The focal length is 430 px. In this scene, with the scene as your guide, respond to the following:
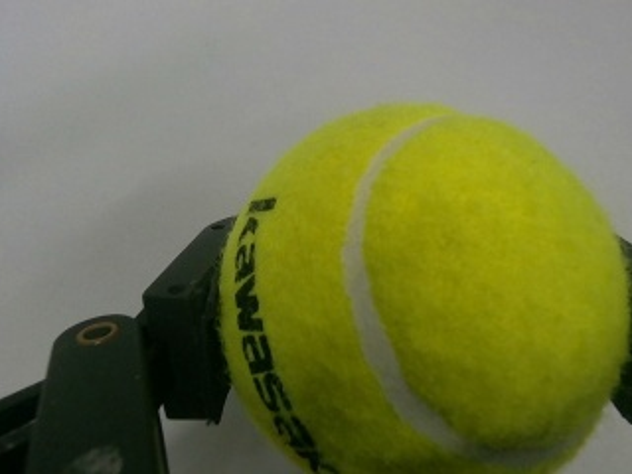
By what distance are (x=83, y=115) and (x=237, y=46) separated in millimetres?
58

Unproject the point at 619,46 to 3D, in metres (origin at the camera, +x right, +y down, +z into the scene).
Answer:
(0.141, -0.089, 0.186)

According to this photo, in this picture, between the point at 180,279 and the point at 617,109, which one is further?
the point at 617,109

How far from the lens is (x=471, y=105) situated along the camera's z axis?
0.16 m

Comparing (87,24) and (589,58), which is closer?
(87,24)

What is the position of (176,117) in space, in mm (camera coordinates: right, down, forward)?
(-46, -40, 149)

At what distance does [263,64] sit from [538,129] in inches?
4.33

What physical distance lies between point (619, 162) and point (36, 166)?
0.686 ft

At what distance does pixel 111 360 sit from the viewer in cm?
6.5

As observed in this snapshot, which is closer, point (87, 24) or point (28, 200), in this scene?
point (28, 200)

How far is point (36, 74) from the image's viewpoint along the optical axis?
149mm

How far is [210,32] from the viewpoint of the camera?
162 millimetres

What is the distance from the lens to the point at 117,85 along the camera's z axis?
0.494 feet

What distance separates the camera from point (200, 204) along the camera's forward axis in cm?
13.9

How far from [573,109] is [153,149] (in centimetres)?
16.4

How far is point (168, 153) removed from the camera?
0.14 metres

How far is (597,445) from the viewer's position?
0.406 ft

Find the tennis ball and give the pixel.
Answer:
(425,297)
